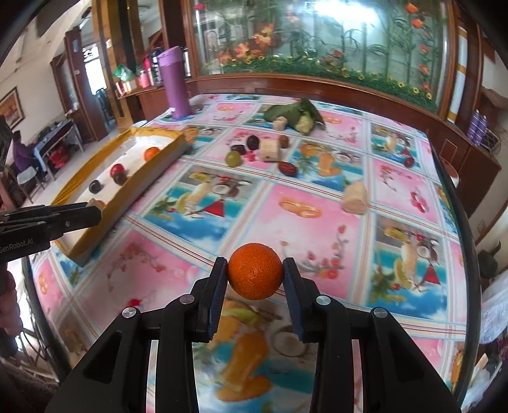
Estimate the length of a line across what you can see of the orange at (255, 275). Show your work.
Actual size ≈ 3.5 cm
Edge pixels: (255, 242), (255, 300)
Size in the image = 300 − 242 = 58 px
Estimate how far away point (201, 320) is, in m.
0.068
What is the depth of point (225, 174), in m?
0.286
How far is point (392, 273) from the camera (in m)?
0.164
